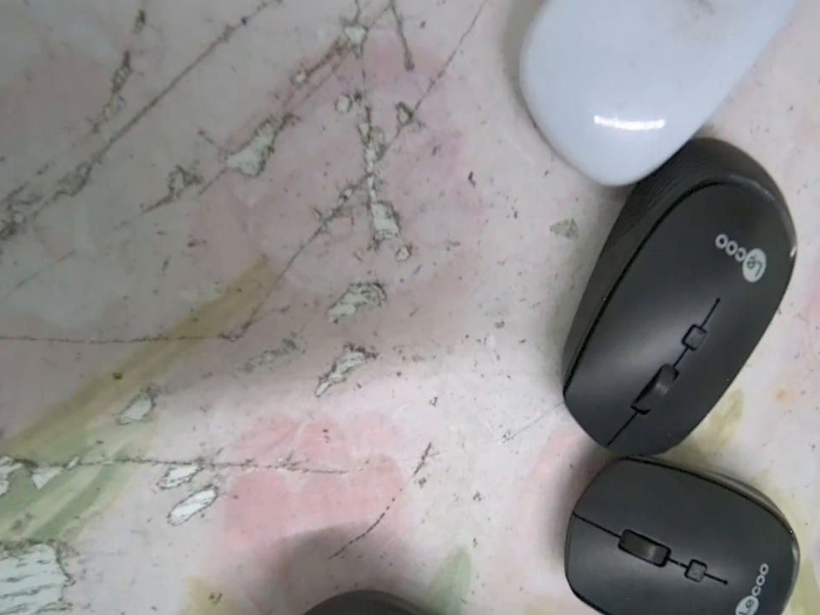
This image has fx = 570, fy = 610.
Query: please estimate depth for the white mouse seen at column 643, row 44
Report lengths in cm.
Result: 15.6
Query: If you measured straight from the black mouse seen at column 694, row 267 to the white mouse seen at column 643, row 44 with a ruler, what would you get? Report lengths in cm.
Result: 5.9
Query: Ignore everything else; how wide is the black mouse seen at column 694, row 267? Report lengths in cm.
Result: 5.8
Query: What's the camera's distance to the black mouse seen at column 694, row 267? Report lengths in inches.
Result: 6.6
